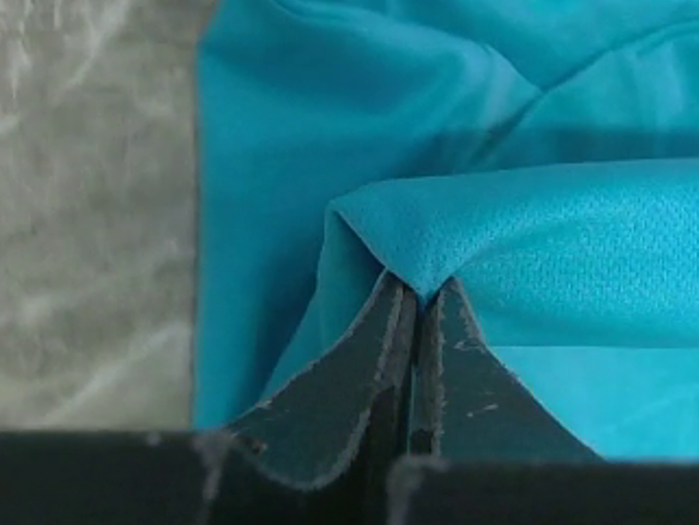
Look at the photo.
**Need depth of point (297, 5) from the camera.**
around 216 mm

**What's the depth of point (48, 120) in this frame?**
around 209 mm

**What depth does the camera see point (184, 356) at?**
around 244 mm

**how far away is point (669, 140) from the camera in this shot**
around 299 mm

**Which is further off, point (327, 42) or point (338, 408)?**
point (327, 42)

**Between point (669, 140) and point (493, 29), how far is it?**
around 89 mm

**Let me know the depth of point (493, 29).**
around 256 mm

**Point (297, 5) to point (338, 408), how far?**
around 151 mm

